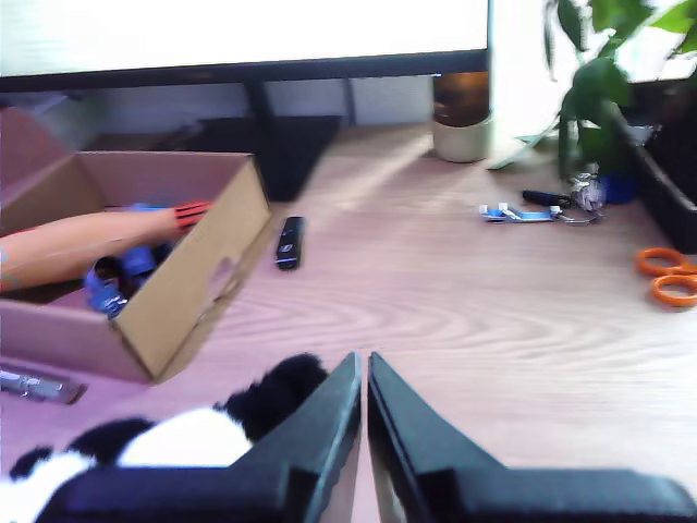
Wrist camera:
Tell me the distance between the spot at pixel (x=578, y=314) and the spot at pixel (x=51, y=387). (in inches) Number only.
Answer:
15
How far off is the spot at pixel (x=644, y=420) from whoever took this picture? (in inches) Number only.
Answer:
12
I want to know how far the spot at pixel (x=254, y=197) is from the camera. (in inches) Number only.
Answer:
18
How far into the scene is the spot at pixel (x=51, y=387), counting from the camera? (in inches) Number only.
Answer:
14
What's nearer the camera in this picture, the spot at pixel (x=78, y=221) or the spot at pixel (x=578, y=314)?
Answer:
spot at pixel (x=578, y=314)
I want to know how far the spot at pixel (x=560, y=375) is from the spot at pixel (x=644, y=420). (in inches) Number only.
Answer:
2
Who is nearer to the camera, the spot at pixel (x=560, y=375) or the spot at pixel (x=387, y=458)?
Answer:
spot at pixel (x=387, y=458)
